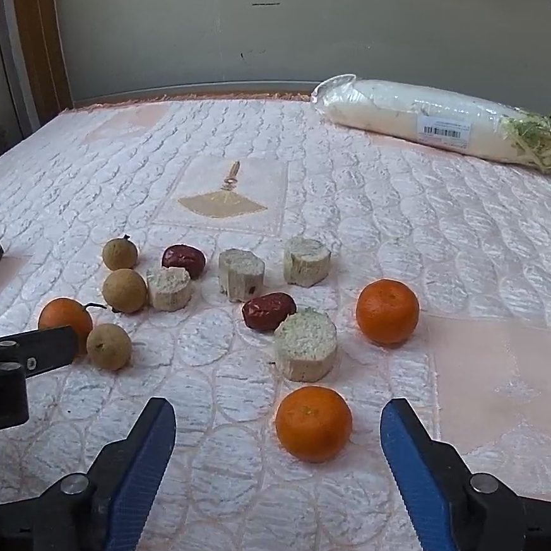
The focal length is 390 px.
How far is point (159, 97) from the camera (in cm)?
58.7
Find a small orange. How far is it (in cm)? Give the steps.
Position in the image: (312, 418)
Opposite edges: (313, 385), (313, 462)
Apparent size = 462 - 385 = 77 px
Physical size ~ 3.2 cm
Depth = focal length * physical size / apparent size = 390 * 3.2 / 77 = 16.2 cm
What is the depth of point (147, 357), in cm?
20.2
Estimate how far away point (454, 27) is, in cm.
50.8
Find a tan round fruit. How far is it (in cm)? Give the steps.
Position in the image: (126, 293)
Opposite edges: (110, 306), (140, 276)
Apparent size = sqrt((140 - 110)**2 + (306 - 276)**2) = 42 px
Physical size ~ 2.5 cm
Depth = focal length * physical size / apparent size = 390 * 2.5 / 42 = 23.2 cm
